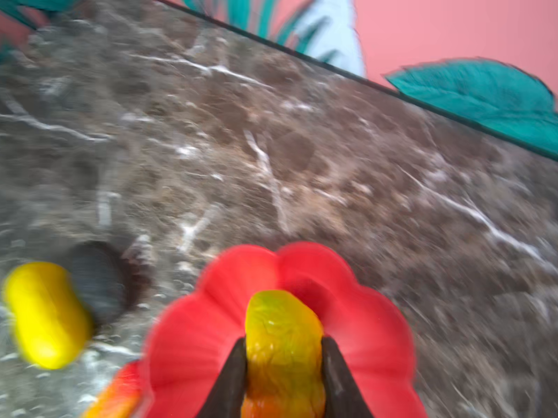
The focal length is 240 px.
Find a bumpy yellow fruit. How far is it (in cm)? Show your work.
Location: (53, 321)
Edge pixels: (21, 265), (69, 362)
Span in pixels = √((69 − 21)² + (362 − 265)²) = 108 px
True span ≈ 10.9 cm
Distance = focal length × true span ÷ span in pixels = 240 × 10.9 ÷ 108 = 24.2 cm
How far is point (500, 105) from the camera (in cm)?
31.5
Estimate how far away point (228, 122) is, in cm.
36.5
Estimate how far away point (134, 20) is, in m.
0.451
